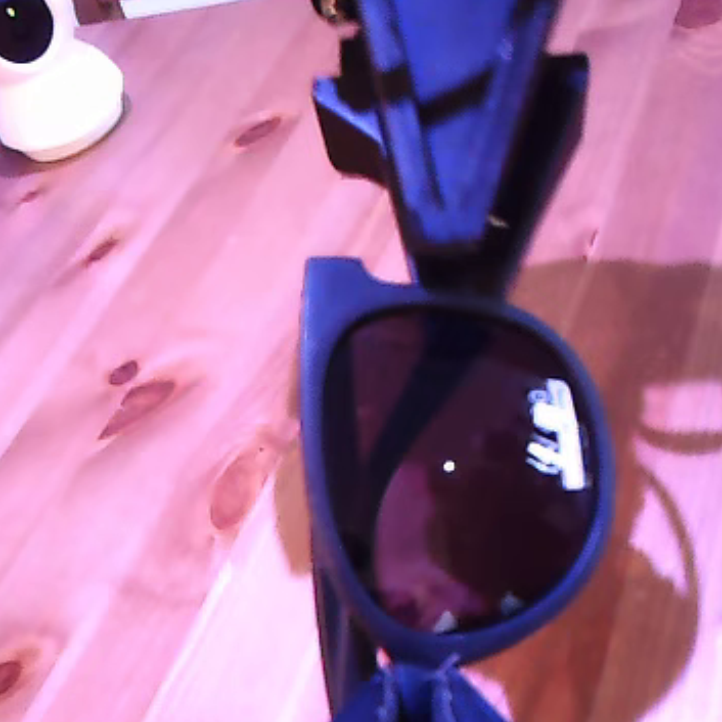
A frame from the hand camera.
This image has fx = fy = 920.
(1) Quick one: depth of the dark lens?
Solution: About 13.8 centimeters.
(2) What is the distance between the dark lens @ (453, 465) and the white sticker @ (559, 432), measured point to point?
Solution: About 1.8 centimeters.
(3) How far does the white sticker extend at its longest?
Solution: About 1.5 centimeters.
